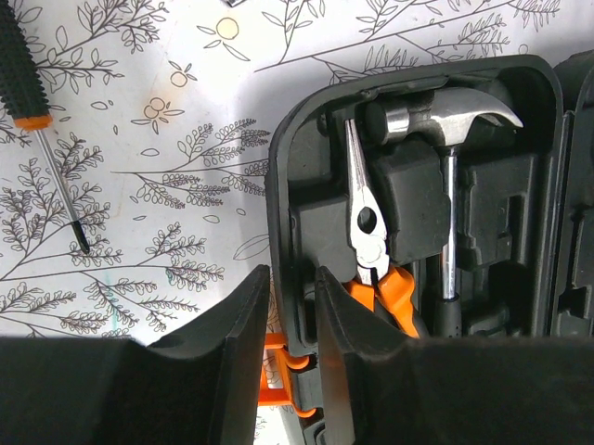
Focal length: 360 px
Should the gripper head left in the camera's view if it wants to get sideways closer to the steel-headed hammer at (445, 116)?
No.
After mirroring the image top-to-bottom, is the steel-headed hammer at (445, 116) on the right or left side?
Right.
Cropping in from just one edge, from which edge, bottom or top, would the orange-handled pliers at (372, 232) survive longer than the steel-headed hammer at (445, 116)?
Top.
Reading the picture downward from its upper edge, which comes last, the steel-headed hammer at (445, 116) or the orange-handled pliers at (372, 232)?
The orange-handled pliers.
